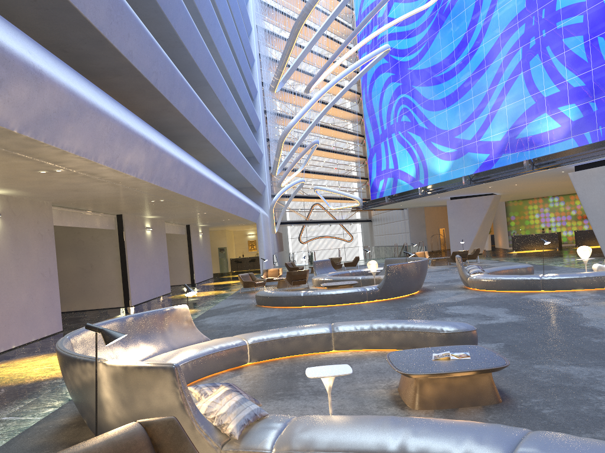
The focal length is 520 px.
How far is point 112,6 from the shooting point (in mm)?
9748

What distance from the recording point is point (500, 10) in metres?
27.3

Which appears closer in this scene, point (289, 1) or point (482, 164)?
point (482, 164)

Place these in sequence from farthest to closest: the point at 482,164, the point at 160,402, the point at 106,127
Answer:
the point at 482,164 → the point at 106,127 → the point at 160,402

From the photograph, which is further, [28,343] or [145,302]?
[145,302]

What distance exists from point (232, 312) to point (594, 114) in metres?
17.9

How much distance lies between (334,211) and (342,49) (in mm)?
32727

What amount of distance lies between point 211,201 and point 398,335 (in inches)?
493

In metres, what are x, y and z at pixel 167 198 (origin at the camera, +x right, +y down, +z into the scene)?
(-4.00, -1.36, 15.53)

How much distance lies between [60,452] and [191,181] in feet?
43.0

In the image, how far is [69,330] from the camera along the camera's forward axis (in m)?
14.1

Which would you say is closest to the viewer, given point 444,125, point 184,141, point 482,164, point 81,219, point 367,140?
point 81,219

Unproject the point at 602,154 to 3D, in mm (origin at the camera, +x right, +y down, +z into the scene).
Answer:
(11557, -3479, 20183)

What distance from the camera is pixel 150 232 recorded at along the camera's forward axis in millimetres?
22336

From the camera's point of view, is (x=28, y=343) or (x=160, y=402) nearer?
(x=160, y=402)

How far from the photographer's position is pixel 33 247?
12826mm

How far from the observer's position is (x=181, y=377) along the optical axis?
3744mm

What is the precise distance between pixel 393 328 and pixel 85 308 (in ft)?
48.6

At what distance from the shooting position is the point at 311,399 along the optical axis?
592 cm

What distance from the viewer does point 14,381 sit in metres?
8.25

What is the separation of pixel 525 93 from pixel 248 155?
22014 mm

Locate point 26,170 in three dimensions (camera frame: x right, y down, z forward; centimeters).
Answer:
(-479, -129, 908)

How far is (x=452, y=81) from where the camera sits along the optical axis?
105 feet
